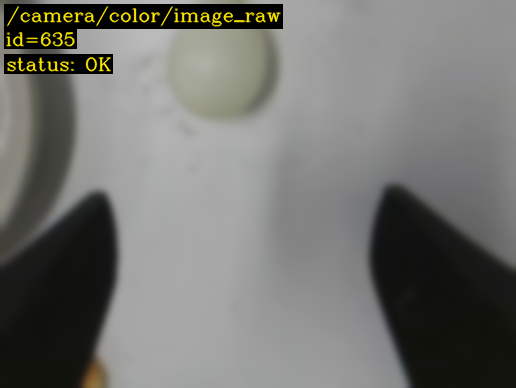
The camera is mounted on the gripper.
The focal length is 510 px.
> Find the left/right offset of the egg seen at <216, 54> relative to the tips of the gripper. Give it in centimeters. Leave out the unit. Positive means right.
-1.1
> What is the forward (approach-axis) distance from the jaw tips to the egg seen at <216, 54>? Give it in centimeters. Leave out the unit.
11.5
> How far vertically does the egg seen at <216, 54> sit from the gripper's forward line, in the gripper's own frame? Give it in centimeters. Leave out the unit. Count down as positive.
-1.0
